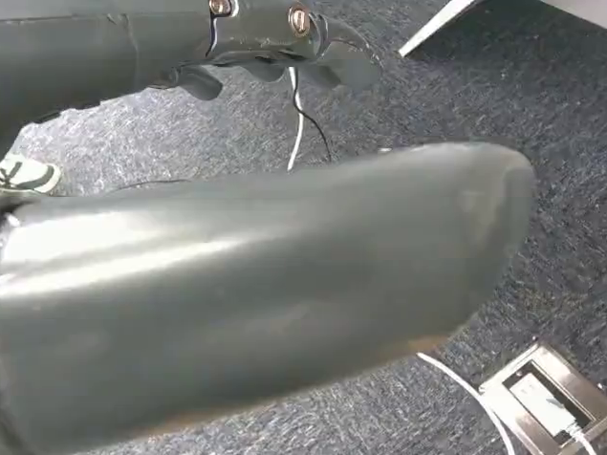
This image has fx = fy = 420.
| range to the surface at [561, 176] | 0.719 meters |
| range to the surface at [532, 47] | 0.874 meters |
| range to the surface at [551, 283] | 0.638 meters |
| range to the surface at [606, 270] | 0.628 meters |
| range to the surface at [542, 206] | 0.701 meters |
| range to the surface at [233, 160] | 0.931 meters |
